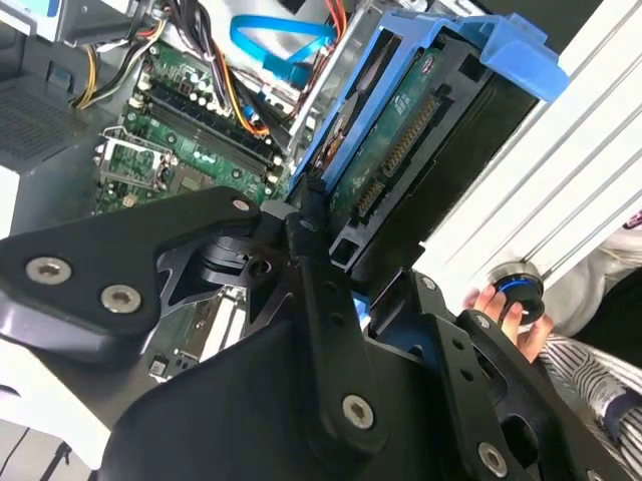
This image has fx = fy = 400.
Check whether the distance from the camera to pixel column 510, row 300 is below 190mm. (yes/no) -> no
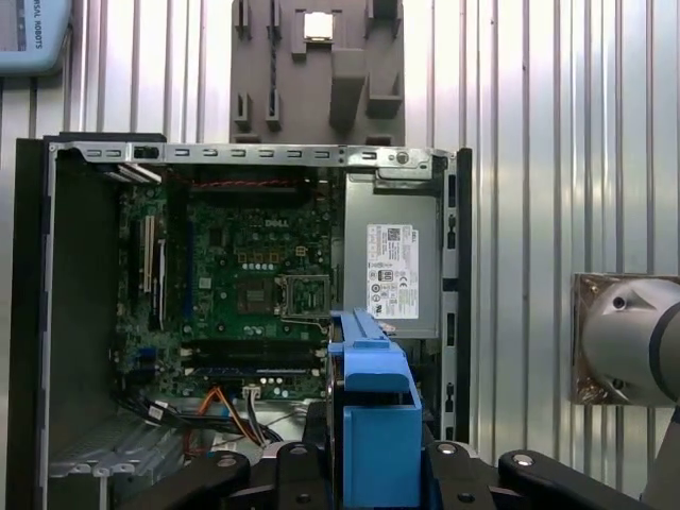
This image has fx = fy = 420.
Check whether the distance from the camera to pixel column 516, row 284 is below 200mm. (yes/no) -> no
